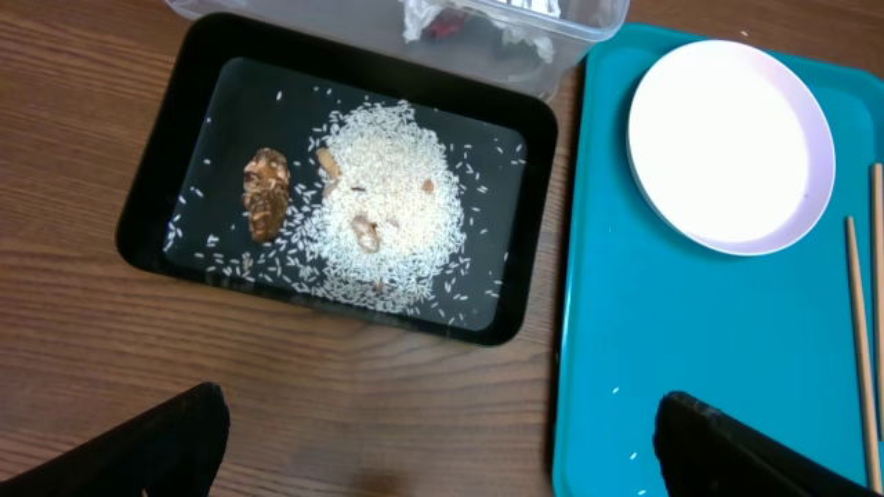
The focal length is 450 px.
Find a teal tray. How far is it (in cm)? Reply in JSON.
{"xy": [713, 325], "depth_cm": 36.4}
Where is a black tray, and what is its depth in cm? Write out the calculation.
Pixel: (225, 118)
Edge pixels: (153, 134), (541, 222)
Size in pixels = sqrt((541 - 153)^2 + (222 - 134)^2) = 398 px
Physical size: about 27.3 cm
Depth = focal length * physical size / size in pixels = 450 * 27.3 / 398 = 30.9 cm
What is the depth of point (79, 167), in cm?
31.9
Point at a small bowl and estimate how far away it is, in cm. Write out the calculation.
Pixel: (732, 147)
Edge pixels: (650, 68), (811, 228)
Size in pixels = sqrt((811 - 650)^2 + (228 - 68)^2) = 227 px
Physical size: about 18.8 cm
Depth = focal length * physical size / size in pixels = 450 * 18.8 / 227 = 37.3 cm
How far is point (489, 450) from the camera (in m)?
0.33
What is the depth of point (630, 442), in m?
0.34
